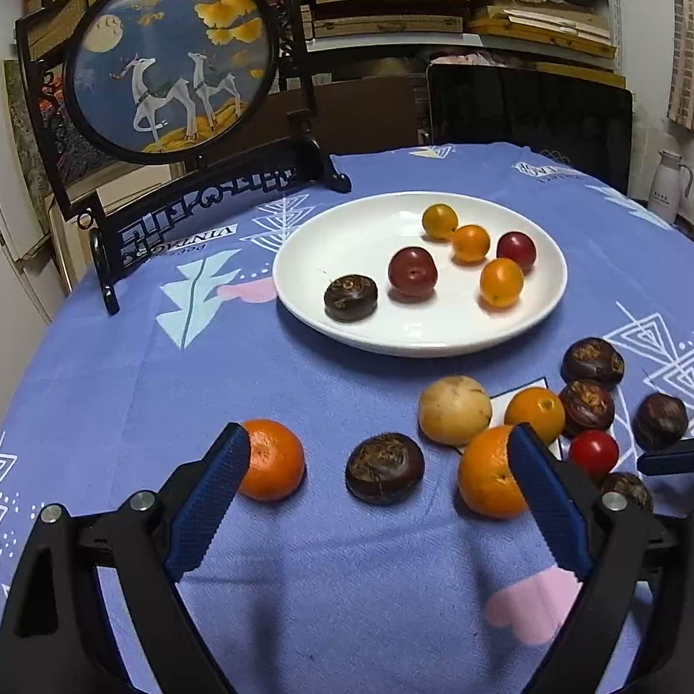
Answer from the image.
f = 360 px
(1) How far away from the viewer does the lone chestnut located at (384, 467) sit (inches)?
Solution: roughly 6.7 inches
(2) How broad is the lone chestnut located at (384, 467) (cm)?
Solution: roughly 4.0 centimetres
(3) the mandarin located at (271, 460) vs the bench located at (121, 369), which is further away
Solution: the bench
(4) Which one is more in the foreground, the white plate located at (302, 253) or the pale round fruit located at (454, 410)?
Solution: the pale round fruit
